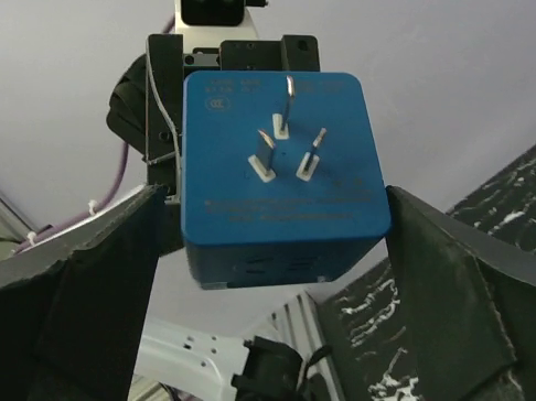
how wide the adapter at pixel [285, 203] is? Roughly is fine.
59 mm.
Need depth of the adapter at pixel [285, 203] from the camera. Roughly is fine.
122 mm.
